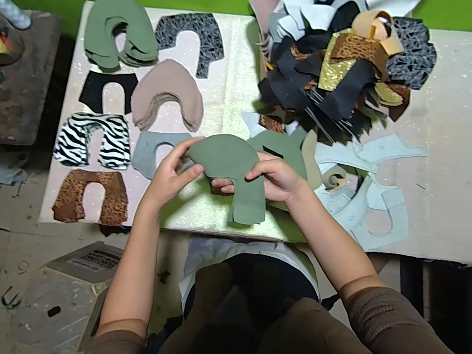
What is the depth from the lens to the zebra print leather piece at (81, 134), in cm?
56.3
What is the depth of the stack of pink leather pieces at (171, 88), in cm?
58.7
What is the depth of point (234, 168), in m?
0.351
